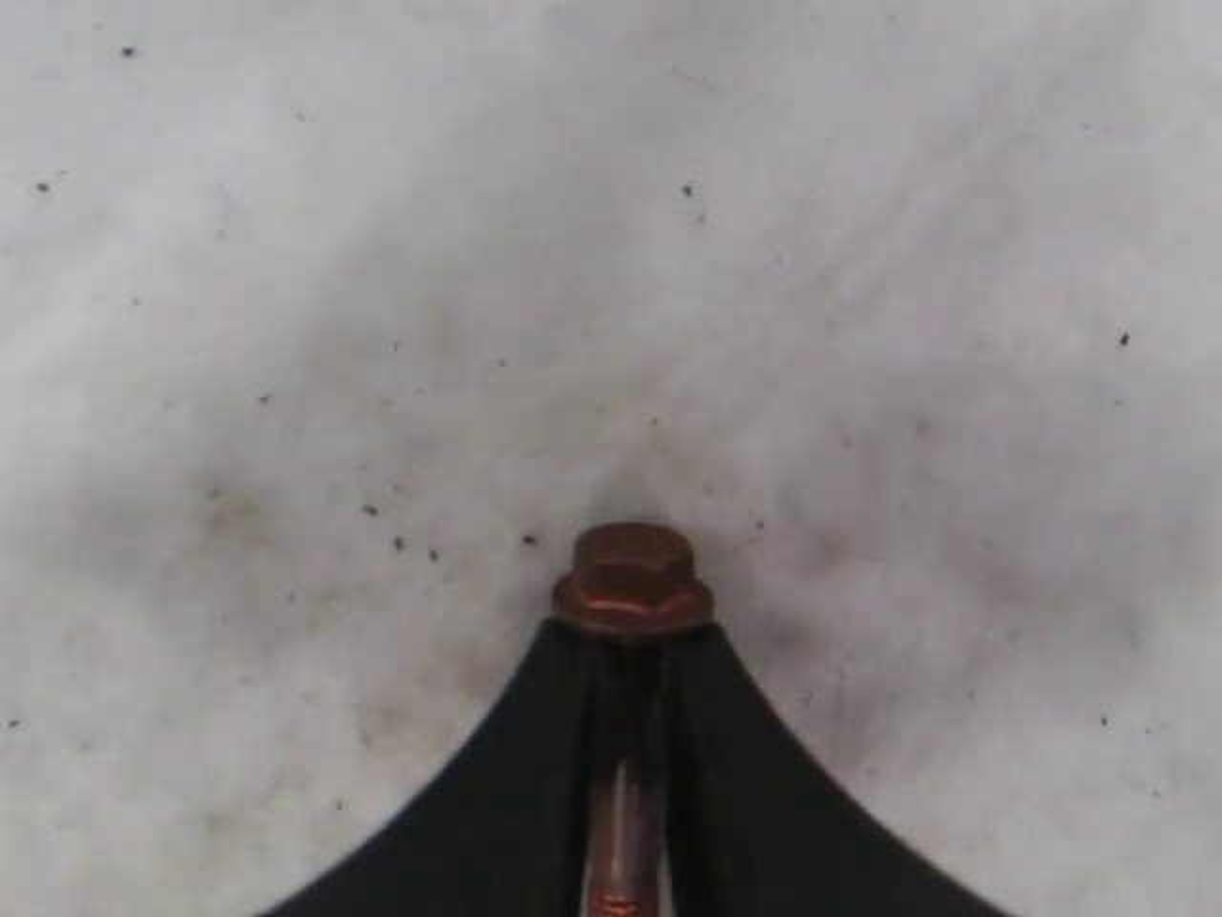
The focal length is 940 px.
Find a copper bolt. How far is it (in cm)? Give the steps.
Location: (631, 579)
Edges: (558, 580), (701, 580)
Apparent size = 701 - 558 = 143 px
True size ≈ 1.8 cm
Distance = focal length × true size / apparent size = 940 × 1.8 / 143 = 11.8 cm
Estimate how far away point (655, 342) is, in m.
0.124
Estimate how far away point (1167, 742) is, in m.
0.141
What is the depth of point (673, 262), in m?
0.122
